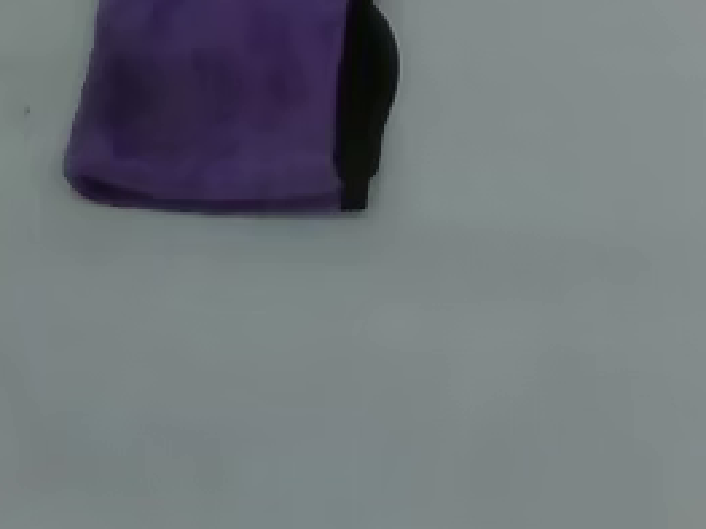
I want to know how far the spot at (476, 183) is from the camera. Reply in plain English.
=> In camera coordinates, the spot at (476, 183) has a depth of 57.9 centimeters.
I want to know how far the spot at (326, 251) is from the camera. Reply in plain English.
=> In camera coordinates, the spot at (326, 251) has a depth of 56.4 centimeters.
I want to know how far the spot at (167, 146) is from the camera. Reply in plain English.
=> In camera coordinates, the spot at (167, 146) has a depth of 57.9 centimeters.
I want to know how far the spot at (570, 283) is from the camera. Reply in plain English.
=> In camera coordinates, the spot at (570, 283) has a depth of 55.7 centimeters.
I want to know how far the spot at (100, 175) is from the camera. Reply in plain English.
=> In camera coordinates, the spot at (100, 175) has a depth of 56.9 centimeters.
